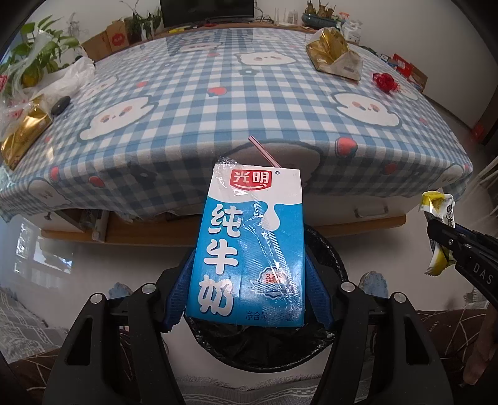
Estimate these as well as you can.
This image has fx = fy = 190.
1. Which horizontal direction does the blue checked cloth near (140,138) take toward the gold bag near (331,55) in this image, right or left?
Right
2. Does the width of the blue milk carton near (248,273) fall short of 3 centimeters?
No
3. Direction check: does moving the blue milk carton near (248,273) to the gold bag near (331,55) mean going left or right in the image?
Right
